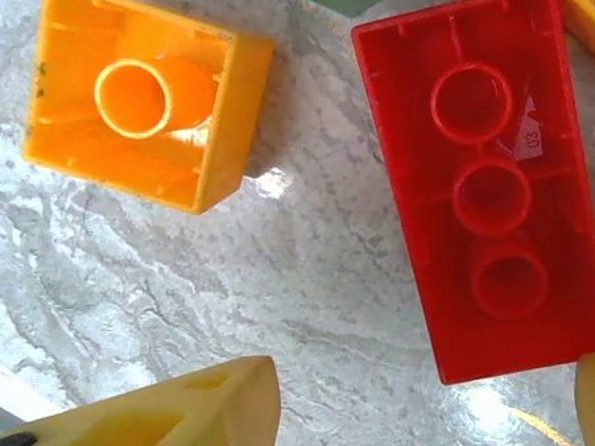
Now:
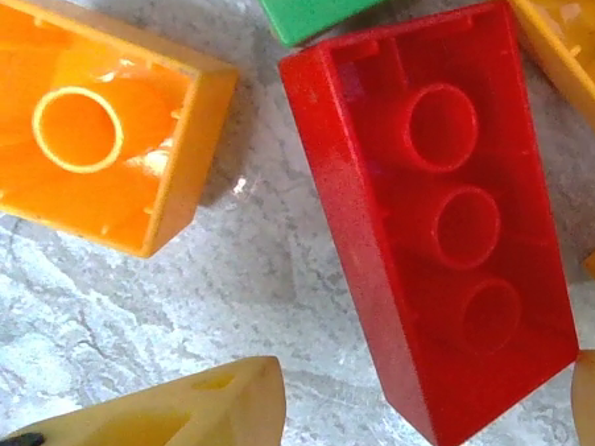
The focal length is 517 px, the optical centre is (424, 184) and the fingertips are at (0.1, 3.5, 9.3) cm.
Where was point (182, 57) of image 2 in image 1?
[221, 25]
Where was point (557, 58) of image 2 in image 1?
[575, 7]
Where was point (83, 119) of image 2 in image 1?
[137, 89]
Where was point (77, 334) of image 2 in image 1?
[143, 302]
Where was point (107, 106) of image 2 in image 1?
[157, 75]
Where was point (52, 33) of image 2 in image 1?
[108, 14]
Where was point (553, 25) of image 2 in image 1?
out of view
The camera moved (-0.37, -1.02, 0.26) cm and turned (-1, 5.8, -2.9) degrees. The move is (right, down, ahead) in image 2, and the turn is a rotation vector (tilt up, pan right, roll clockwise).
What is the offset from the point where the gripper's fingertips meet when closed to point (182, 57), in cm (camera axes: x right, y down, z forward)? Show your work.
Same point in image 1: (221, 25)
Lens distortion: small
Corrected for the turn = (221, 25) rotated by (1, -5.8, 2.9) degrees = (166, -5)
Disparity in y = -5 - 57 = -62 px
Pixels from centre = -5 - 184 = -189 px
Depth = (focal length * move down - pixels from centre * move ahead) / disparity = (517 * (-1.02) - (-189) * 0.26) / (-62) = (-527.34 - (-49.14)) / (-62) = -478.2 / (-62) = 7.7 cm
Right of the camera = (x - centre x) * depth / focal length = (182 - 424) * 7.7 / 517 = -3.6 cm
Down from the camera = (y - centre y) * depth / focal length = (57 - 184) * 7.7 / 517 = -1.9 cm
Offset = (right, down, depth) - fingertips = (-3.6, -1.9, 7.7) - (0.1, 3.5, 9.3) = (-3.7, -5.4, -1.6) cm
Between the fingers? no
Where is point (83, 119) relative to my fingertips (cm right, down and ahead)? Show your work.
Same point in image 1: (137, 89)
Lens distortion: small
Corrected for the turn = (137, 89) rotated by (1, -5.8, 2.9) degrees = (69, 56)
Disparity in y = 56 - 119 = -63 px
Pixels from centre = 56 - 184 = -128 px
Depth = (focal length * move down - pixels from centre * move ahead) / disparity = (517 * (-1.02) - (-128) * 0.26) / (-63) = (-527.34 - (-33.28)) / (-63) = -494.06 / (-63) = 7.8 cm
Right of the camera = (x - centre x) * depth / focal length = (83 - 424) * 7.8 / 517 = -5.1 cm
Down from the camera = (y - centre y) * depth / focal length = (119 - 184) * 7.8 / 517 = -1.0 cm
Offset = (right, down, depth) - fingertips = (-5.1, -1.0, 7.8) - (0.1, 3.5, 9.3) = (-5.2, -4.5, -1.5) cm
Between the fingers? no
